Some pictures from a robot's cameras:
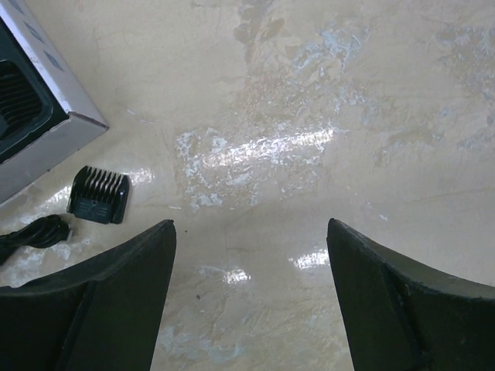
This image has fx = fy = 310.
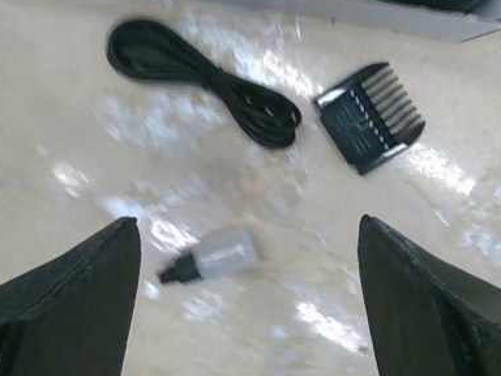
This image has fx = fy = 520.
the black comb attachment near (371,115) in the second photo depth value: 272mm
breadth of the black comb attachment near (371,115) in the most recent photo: 48mm
